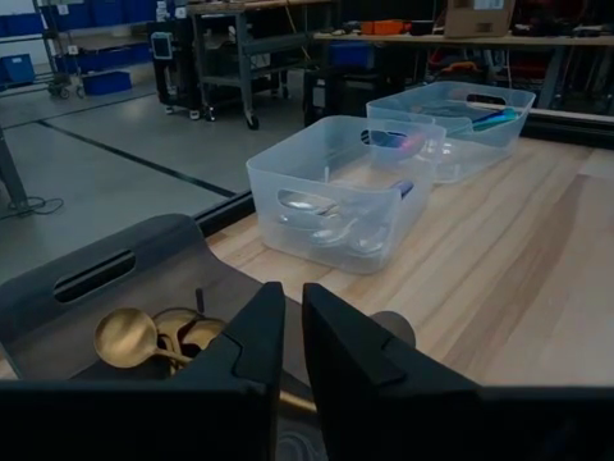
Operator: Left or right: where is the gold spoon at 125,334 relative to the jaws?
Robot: left
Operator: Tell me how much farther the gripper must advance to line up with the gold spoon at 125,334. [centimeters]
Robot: 12.6 cm
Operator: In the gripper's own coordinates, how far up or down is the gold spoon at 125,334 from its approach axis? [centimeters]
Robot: down by 9.3 cm
